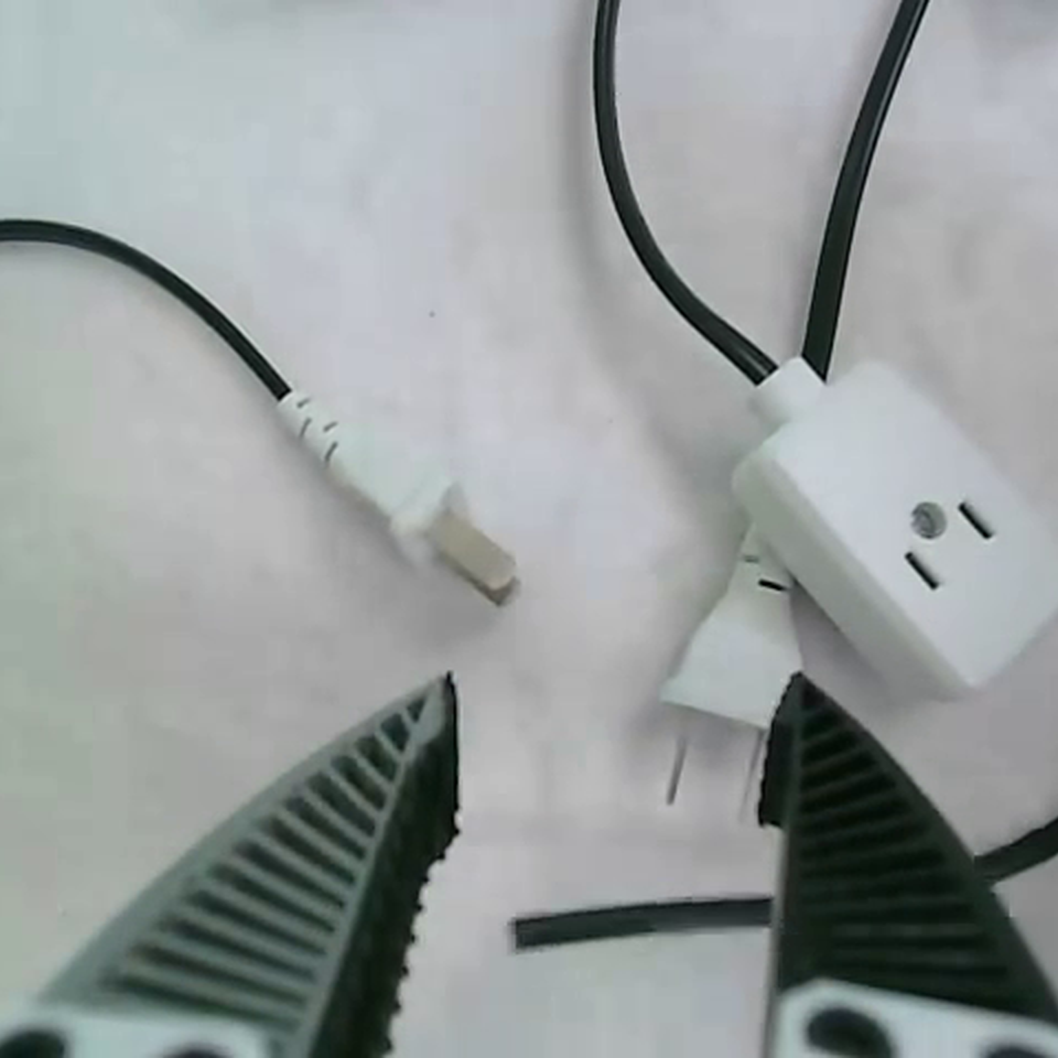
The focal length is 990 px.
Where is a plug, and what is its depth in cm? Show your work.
Pixel: (419, 501)
Edge pixels: (380, 514), (431, 465)
Size in the image = √((431 − 380)² + (514 − 465)²) = 71 px
True size ≈ 1.2 cm
Distance = focal length × true size ÷ size in the image = 990 × 1.2 ÷ 71 = 16.7 cm
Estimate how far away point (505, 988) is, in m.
0.172
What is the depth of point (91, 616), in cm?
18.6
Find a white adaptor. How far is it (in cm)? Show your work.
Pixel: (904, 534)
Edge pixels: (764, 384), (1015, 653)
Size in the image = √((1015 − 764)² + (653 − 384)²) = 368 px
True size ≈ 5.5 cm
Distance = focal length × true size ÷ size in the image = 990 × 5.5 ÷ 368 = 14.8 cm
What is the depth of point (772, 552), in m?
0.168
